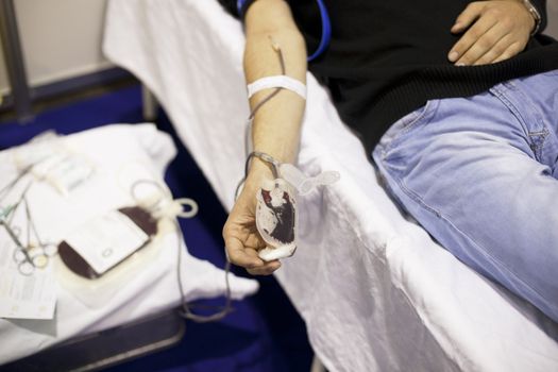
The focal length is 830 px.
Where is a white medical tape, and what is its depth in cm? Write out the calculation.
Location: (277, 84)
Edges: (248, 84), (305, 85)
Apparent size = √((305 - 248)² + (85 - 84)²) = 57 px
Real size ≈ 8.8 cm
Depth = focal length · real size / apparent size = 830 · 8.8 / 57 = 128.1 cm
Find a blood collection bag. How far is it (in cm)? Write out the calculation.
Location: (106, 241)
Edges: (64, 263), (154, 218)
Apparent size = √((154 - 64)² + (263 - 218)²) = 101 px
Real size ≈ 15.5 cm
Depth = focal length · real size / apparent size = 830 · 15.5 / 101 = 127.4 cm
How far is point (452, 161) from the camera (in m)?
1.16
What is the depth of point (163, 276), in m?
1.27
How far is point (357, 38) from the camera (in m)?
1.33
